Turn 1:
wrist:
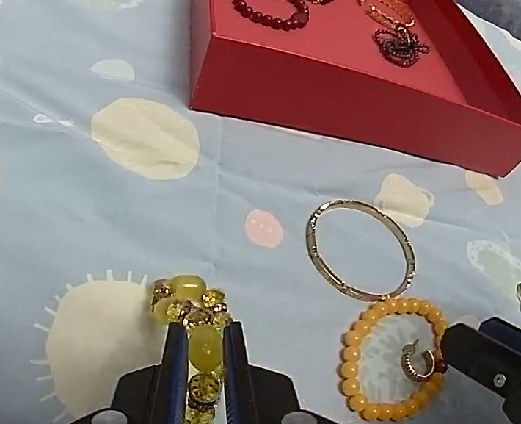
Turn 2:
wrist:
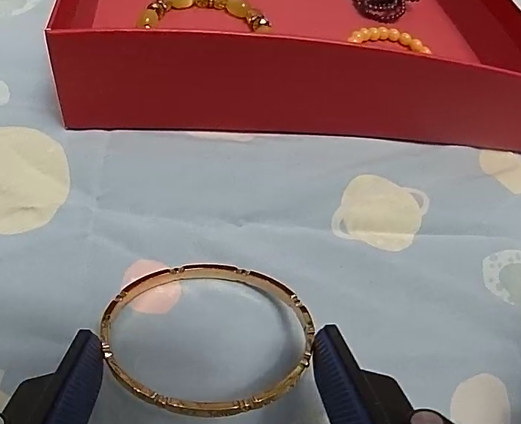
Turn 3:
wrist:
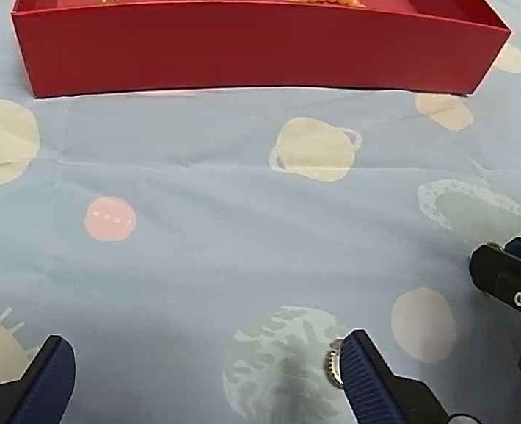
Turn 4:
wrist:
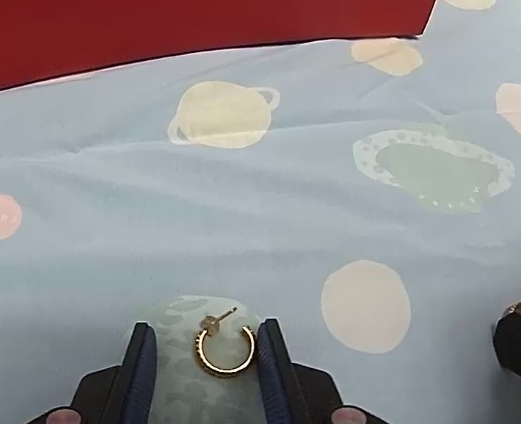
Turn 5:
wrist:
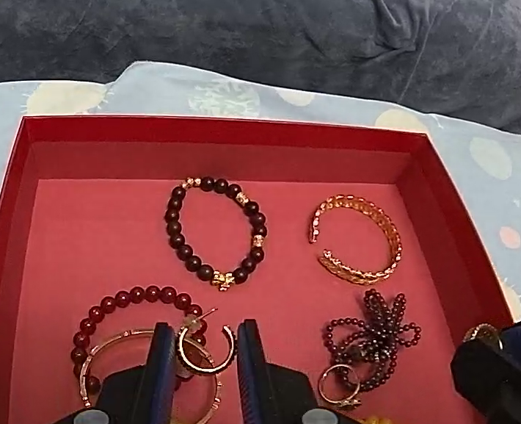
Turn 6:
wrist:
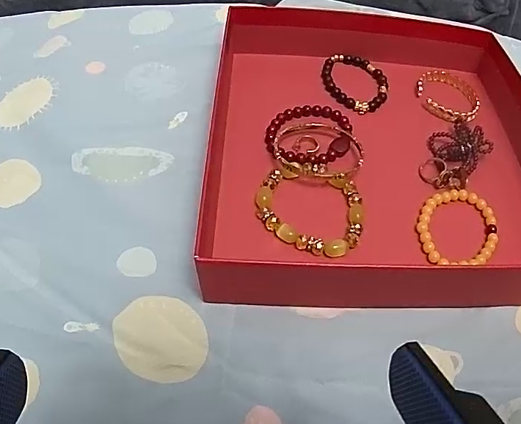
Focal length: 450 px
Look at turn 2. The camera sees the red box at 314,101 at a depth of 171 mm.
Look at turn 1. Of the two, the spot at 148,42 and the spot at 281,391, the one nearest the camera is the spot at 281,391.
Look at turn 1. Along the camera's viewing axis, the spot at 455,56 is 365 mm out.
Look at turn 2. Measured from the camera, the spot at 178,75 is 152 mm away.
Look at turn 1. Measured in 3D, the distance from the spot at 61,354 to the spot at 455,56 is 383 mm.
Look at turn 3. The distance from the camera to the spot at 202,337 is 147 mm.
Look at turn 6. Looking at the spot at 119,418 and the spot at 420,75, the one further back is the spot at 420,75.
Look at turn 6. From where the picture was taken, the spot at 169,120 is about 332 mm away.
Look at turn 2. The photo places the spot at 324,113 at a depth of 178 mm.
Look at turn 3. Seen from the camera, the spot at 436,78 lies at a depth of 225 mm.
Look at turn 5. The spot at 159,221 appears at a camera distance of 245 mm.
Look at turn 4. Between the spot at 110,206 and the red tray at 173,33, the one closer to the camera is the spot at 110,206.
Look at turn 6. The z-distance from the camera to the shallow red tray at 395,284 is 221 mm.
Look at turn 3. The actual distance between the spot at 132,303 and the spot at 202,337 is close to 27 mm.
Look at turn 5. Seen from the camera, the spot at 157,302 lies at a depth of 217 mm.
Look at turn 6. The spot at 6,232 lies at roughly 267 mm from the camera.
